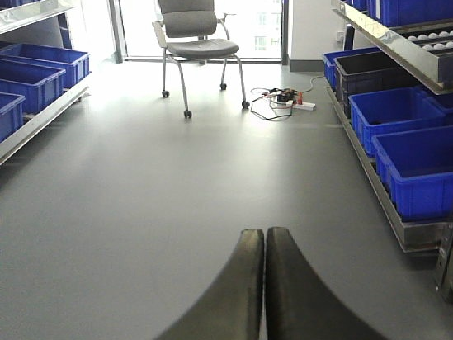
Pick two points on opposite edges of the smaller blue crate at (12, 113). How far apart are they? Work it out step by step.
Physical size ≈ 20.3 cm
Endpoints: (12, 94), (12, 133)
Apparent size = 133 - 94 = 39 px
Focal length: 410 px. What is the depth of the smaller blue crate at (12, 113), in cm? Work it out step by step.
Distance from the camera = focal length · physical size / apparent size = 410 · 20.3 / 39 = 213.4 cm
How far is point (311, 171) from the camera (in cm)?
215.2
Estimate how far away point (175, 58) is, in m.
3.10
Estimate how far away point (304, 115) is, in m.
2.92
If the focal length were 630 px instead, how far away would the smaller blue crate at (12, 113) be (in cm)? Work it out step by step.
Distance from the camera = focal length · physical size / apparent size = 630 · 20.3 / 39 = 327.9 cm
